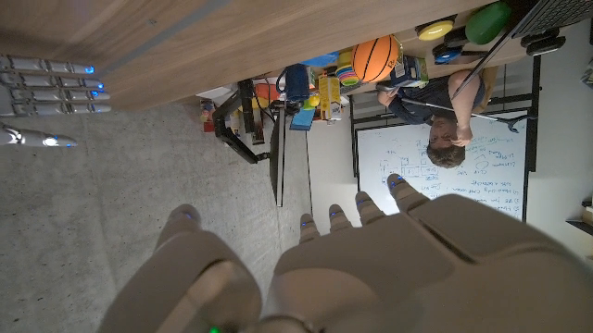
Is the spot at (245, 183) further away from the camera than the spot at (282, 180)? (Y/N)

Y.

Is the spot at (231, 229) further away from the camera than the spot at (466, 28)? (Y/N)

Y.

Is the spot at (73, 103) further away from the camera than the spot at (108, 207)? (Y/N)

N.

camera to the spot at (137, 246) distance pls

88.8 cm.

